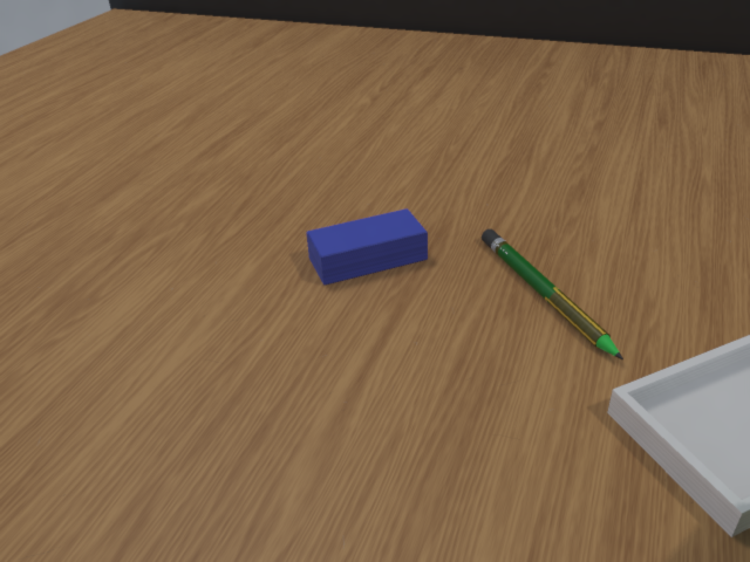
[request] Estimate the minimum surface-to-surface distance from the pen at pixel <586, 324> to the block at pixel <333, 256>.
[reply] about 4.2 centimeters
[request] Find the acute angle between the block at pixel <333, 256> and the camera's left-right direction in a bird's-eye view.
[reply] about 21°
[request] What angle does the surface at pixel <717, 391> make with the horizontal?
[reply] about 0°
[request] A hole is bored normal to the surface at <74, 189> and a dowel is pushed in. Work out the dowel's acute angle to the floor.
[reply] about 90°
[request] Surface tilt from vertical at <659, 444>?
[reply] about 1°
